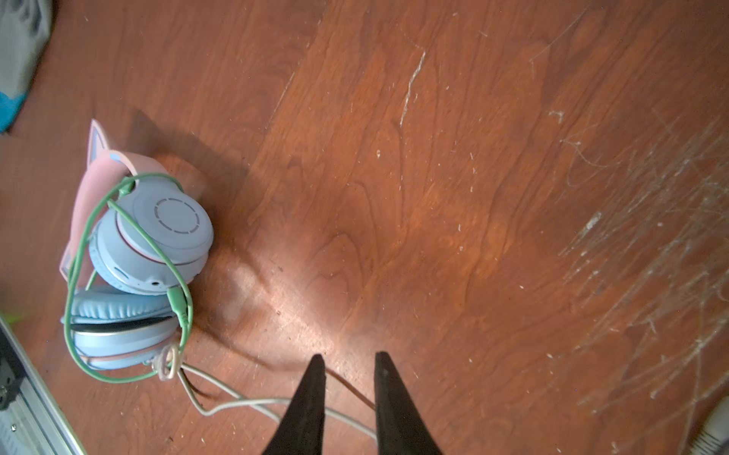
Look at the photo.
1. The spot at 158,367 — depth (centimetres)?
18.9 centimetres
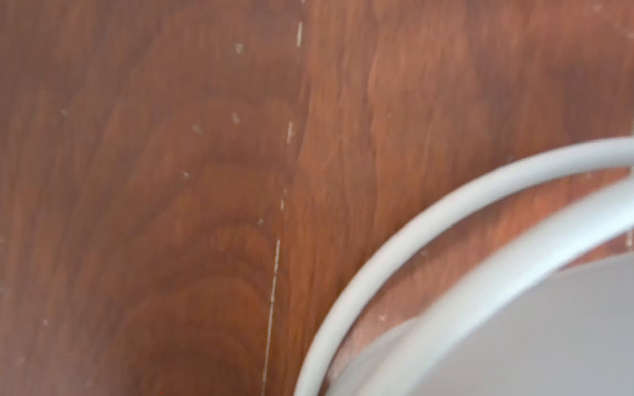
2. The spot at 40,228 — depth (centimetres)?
7.3 centimetres
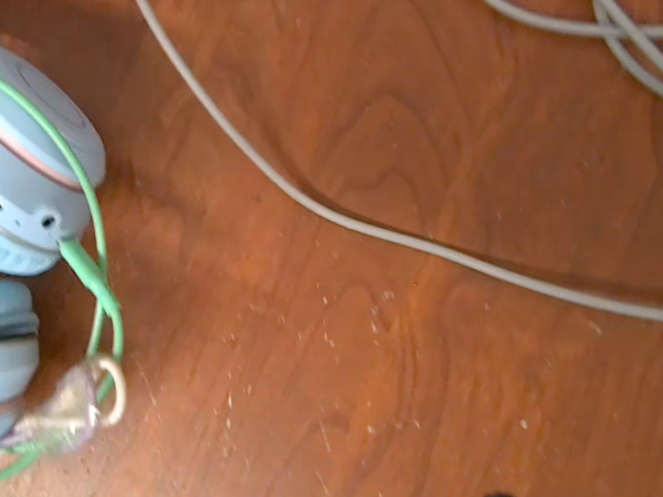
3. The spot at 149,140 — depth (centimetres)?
24.8 centimetres
